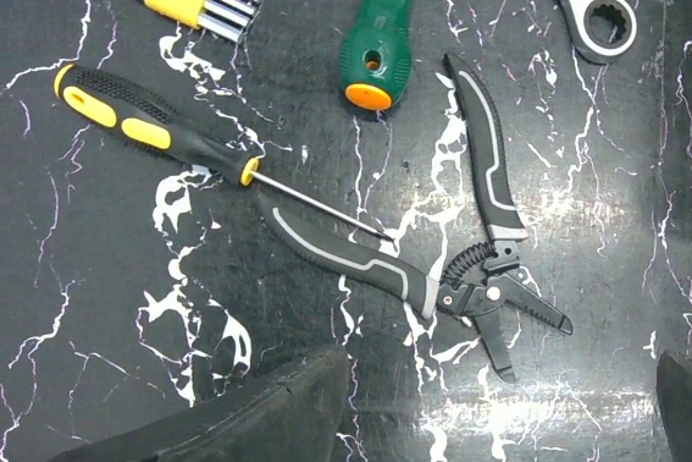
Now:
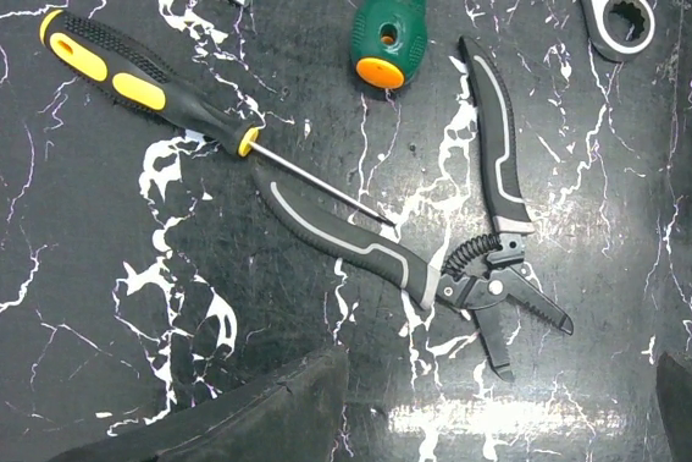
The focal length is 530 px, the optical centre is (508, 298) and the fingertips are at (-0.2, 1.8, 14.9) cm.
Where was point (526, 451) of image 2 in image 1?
[534, 449]
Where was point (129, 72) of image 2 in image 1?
[136, 117]
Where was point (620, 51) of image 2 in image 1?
[604, 54]
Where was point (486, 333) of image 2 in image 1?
[487, 337]
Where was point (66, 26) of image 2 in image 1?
[77, 79]
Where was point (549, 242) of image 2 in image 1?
[545, 246]
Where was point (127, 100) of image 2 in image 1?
[136, 142]
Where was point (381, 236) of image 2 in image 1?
[380, 252]
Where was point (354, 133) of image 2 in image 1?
[349, 155]
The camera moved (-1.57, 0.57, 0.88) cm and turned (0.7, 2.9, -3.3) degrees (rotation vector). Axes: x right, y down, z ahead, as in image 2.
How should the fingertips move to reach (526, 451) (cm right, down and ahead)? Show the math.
In image 1: (534, 449)
Lens distortion: small
With the camera's turn undone = (534, 449) rotated by (-0.7, -2.9, 3.3) degrees = (498, 456)
Disparity in x = 498 - 526 = -28 px
Pixels from centre = 498 - 508 = -10 px
Depth = (focal length * move right - pixels from centre * move ahead) / disparity = (530 * (-1.57) - (-10) * 0.88) / (-28) = (-832.1 - (-8.8)) / (-28) = -823.3 / (-28) = 29.4 cm
Right of the camera = (x - centre x) * depth / focal length = (526 - 508) * 29.4 / 530 = 1.0 cm
Down from the camera = (y - centre y) * depth / focal length = (451 - 298) * 29.4 / 530 = 8.5 cm
Offset = (right, down, depth) - fingertips = (1.0, 8.5, 29.4) - (-0.2, 1.8, 14.9) = (1.2, 6.7, 14.5) cm
If I closed now, would that point be between the fingertips? no
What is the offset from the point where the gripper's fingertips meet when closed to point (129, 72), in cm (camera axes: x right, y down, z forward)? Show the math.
In image 1: (136, 117)
Lens distortion: small
With the camera's turn undone = (136, 117) rotated by (-0.7, -2.9, 3.3) degrees = (108, 95)
Disparity in y = 95 - 72 = 23 px
Pixels from centre = 95 - 298 = -203 px
Depth = (focal length * move down - pixels from centre * move ahead) / disparity = (530 * 0.57 - (-203) * 0.88) / 23 = (302.1 - (-178.64)) / 23 = 480.74 / 23 = 20.9 cm
Right of the camera ≈ -15.2 cm
Down from the camera ≈ -9.1 cm
Offset = (right, down, depth) - fingertips = (-15.2, -9.1, 20.9) - (-0.2, 1.8, 14.9) = (-15.0, -10.9, 6.0) cm
If I closed now, would that point be between the fingertips? no
